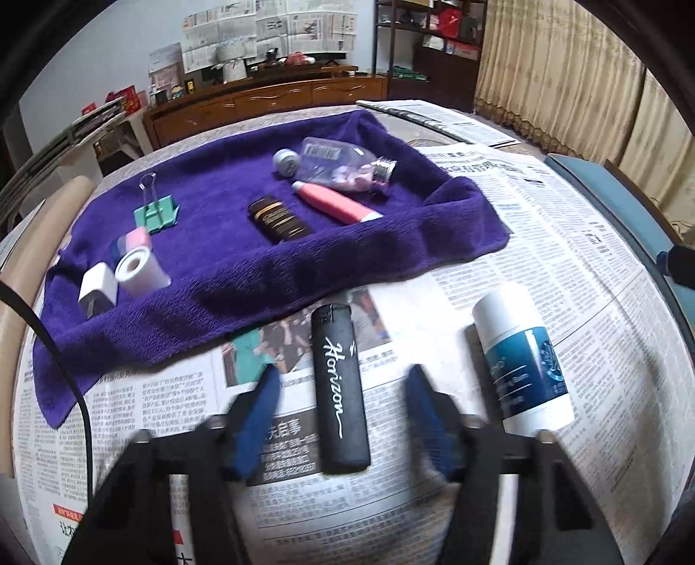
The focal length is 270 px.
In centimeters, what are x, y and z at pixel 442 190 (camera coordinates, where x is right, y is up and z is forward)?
(7.0, 7.9, 16.7)

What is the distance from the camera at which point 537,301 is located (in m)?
0.150

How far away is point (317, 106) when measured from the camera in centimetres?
159.6

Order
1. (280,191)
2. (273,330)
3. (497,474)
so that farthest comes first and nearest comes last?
(280,191), (273,330), (497,474)

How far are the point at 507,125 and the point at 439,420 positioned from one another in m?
2.857

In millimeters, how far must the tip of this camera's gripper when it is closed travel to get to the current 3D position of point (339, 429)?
34

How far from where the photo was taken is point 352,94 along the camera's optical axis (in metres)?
1.579

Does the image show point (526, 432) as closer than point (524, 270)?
Yes

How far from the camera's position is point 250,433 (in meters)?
0.076

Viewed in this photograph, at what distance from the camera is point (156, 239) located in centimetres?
18.0

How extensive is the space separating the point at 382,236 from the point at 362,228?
1.2cm

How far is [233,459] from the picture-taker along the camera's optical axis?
6.1 centimetres

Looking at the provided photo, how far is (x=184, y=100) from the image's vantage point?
3.895ft

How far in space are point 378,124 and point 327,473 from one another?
347mm

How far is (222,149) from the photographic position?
0.230m

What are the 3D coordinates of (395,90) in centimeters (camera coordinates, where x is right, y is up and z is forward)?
(43.1, 176.0, 167.2)

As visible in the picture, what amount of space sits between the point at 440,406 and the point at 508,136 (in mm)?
542

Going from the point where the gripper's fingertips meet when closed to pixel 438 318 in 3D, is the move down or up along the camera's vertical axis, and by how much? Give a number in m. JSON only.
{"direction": "up", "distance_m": 0.026}

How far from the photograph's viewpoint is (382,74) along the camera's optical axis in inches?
62.41

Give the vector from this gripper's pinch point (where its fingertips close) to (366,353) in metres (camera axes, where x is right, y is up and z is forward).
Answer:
(0.012, 0.009, 0.001)

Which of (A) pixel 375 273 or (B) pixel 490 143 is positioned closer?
(A) pixel 375 273

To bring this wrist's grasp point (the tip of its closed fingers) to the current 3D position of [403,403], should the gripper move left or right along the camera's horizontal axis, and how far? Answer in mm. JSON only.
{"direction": "right", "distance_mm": 28}

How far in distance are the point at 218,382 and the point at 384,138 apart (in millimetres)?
242

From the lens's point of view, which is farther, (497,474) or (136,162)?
(136,162)

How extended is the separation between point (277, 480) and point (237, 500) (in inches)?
0.88

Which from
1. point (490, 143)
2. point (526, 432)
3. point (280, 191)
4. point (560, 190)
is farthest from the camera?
point (490, 143)

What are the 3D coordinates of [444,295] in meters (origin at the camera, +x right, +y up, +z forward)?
(0.061, 0.004, 0.153)
